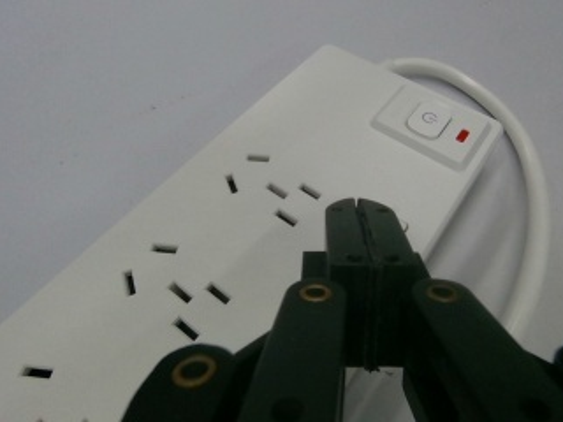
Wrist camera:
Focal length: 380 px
> Which way in the image would the white power strip located at (x=233, y=238) need to slide to cover the power button located at (x=428, y=120), left or right? Format: JSON
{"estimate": "right"}
> To help someone find the white power strip located at (x=233, y=238), should I tell them to look left of the power button located at (x=428, y=120) in the image? Format: JSON
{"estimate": "yes"}
> If a horizontal line swept up the image from its bottom edge, which would it touch first, the power button located at (x=428, y=120) or the white power strip located at (x=233, y=238)? Format: JSON
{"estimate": "the white power strip"}
> To centre the red indicator located at (x=463, y=136) in the next shot, should the wrist yaw left or right? Format: JSON
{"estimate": "right"}
> If you swept your gaze across the photo from one side edge to the other, which edge, left or right, should you start from to reach the red indicator located at (x=463, y=136) as early as possible? Format: JSON
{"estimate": "right"}
